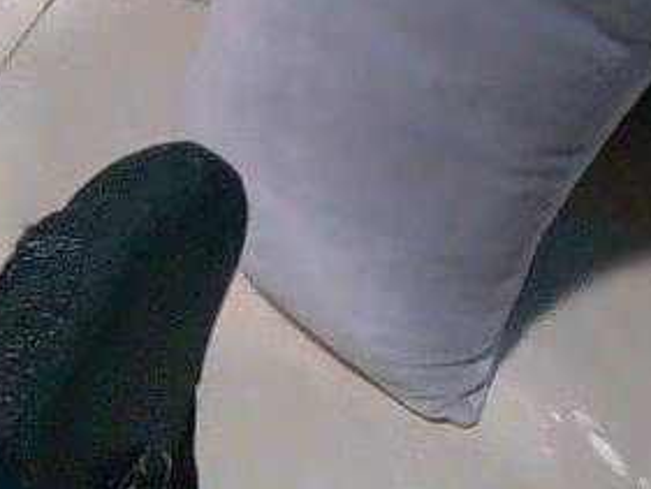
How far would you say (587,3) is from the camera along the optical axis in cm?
34.9

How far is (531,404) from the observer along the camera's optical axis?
1.937ft

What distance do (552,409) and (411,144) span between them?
235 mm

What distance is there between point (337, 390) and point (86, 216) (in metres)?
0.522

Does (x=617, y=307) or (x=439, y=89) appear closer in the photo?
(x=439, y=89)

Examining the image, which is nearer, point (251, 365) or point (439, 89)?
point (439, 89)

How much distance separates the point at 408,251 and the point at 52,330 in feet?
1.407

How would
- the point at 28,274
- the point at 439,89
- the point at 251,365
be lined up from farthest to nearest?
1. the point at 251,365
2. the point at 439,89
3. the point at 28,274

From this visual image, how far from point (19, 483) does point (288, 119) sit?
0.422m

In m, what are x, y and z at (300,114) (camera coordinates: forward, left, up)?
(0.472, 0.012, 0.065)

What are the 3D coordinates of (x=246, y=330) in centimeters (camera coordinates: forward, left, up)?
(61.5, 4.7, -5.2)

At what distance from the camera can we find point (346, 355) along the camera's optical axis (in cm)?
59.4

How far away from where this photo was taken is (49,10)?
72.9 centimetres

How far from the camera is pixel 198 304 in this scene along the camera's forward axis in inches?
3.60

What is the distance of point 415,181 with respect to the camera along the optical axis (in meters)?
0.453

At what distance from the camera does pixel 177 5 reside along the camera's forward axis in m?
0.719

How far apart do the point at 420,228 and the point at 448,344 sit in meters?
0.096

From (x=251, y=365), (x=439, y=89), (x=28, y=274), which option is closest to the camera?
(x=28, y=274)

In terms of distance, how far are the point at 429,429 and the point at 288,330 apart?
0.107 metres

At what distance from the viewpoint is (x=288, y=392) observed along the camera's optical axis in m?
0.600

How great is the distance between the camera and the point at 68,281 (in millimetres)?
73

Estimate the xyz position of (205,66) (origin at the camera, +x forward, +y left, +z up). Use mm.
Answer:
(531, 66, 100)

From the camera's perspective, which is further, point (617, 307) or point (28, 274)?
point (617, 307)
